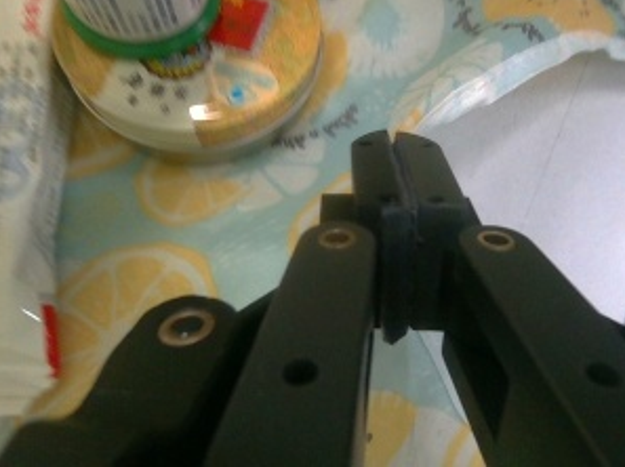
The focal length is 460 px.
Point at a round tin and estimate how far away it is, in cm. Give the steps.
Position in the image: (200, 104)
Edges: (84, 101), (321, 31)
Size in the image = √((321 − 84)² + (101 − 31)²) = 247 px
True size ≈ 6.3 cm
Distance from the camera = focal length × true size ÷ size in the image = 460 × 6.3 ÷ 247 = 11.7 cm
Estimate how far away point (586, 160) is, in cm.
15.3
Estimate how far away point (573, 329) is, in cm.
5.6
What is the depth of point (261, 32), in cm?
12.4
